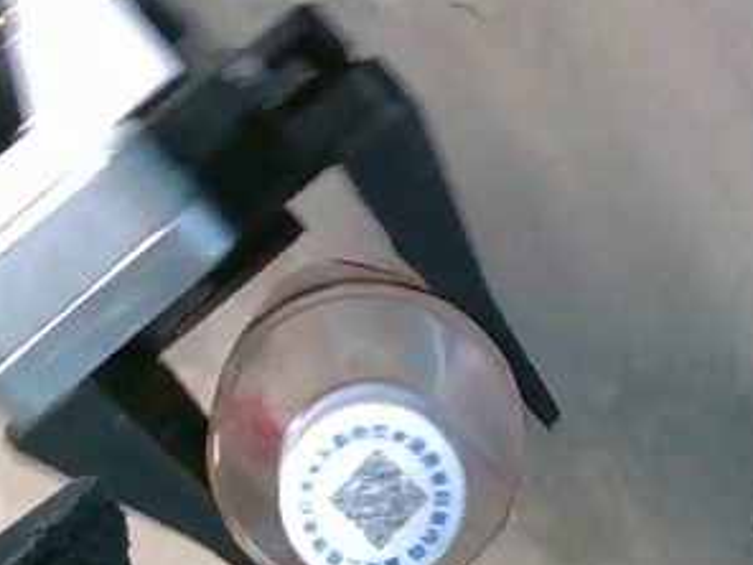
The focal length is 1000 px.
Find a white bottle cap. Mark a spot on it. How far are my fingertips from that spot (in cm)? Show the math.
Where the fingertips would meet: at (440, 525), depth ≈ 9.6 cm
White bottle cap: at (370, 477), depth ≈ 15.5 cm
Ahead = object depth - fingertip depth = 15.5 - 9.6 = 5.9 cm
Right of the fingertips ≈ -1.0 cm
Down from the fingertips ≈ 1.3 cm
Distance = √(ahead² + right² + down²) = √(5.9² + (-1.0)² + 1.3²) = 6.1 cm
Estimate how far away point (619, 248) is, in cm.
50.2
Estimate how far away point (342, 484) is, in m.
0.155
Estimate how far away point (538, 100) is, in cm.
55.1
